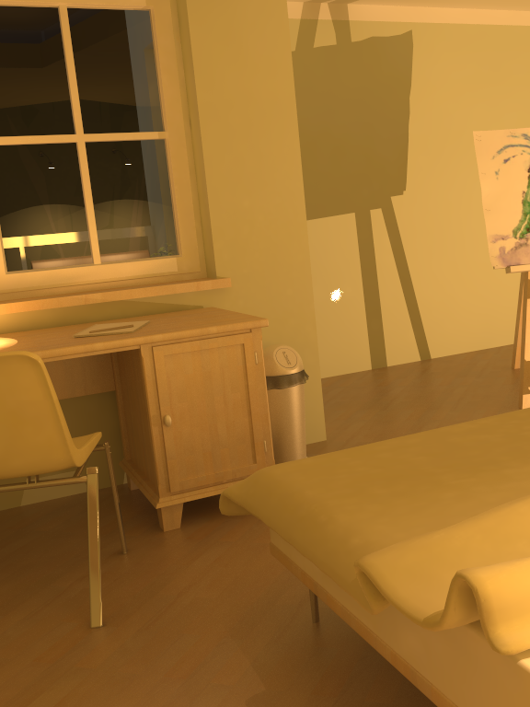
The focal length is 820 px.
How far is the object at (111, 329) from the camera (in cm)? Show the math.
Opposite edges: (89, 333), (134, 326)
Actual span ≈ 16.5 cm
Span in the image = √((134 − 89)² + (333 − 326)²) = 46 px
Distance = focal length × actual span / span in the image = 820 × 16.5 / 46 = 294.1 cm
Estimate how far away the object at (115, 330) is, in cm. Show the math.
Opposite edges: (78, 332), (143, 326)
Actual span ≈ 24.5 cm
Span in the image = √((143 − 78)² + (332 − 326)²) = 65 px
Distance = focal length × actual span / span in the image = 820 × 24.5 / 65 = 309.1 cm
